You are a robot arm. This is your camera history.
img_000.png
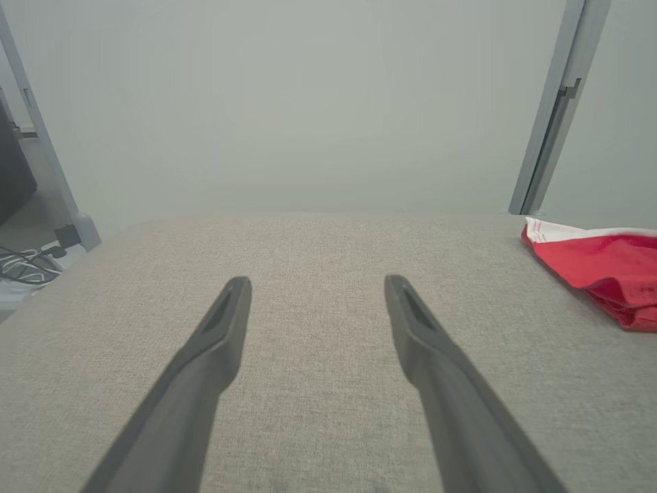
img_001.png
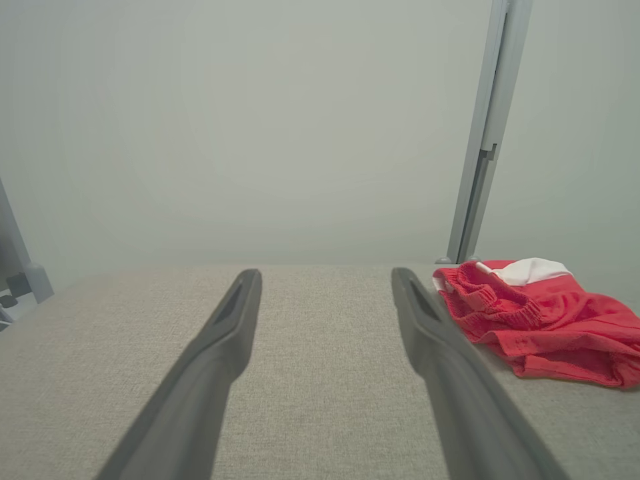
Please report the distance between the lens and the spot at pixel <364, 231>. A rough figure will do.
723 mm

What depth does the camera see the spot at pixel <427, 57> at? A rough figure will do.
608 mm

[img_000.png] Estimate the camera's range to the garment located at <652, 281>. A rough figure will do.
226 mm

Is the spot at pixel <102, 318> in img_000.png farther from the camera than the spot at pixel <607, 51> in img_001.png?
No

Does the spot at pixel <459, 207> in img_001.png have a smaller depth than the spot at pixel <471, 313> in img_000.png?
No

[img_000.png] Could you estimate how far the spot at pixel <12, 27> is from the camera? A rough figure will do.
552 mm

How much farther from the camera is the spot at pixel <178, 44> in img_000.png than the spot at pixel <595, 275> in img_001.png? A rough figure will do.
130 mm

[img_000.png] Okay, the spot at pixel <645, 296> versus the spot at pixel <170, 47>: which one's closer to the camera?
The spot at pixel <645, 296>

